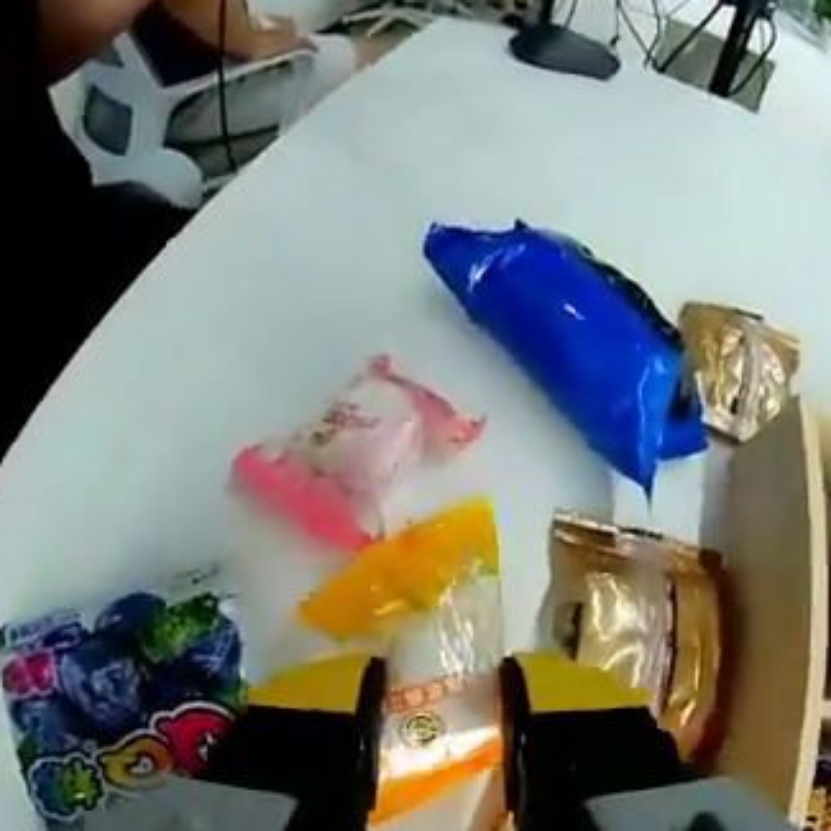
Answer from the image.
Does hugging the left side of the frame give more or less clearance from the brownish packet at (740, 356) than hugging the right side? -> more
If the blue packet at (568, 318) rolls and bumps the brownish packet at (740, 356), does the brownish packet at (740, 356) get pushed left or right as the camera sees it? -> right
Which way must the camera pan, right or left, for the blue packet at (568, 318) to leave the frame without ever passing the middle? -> left
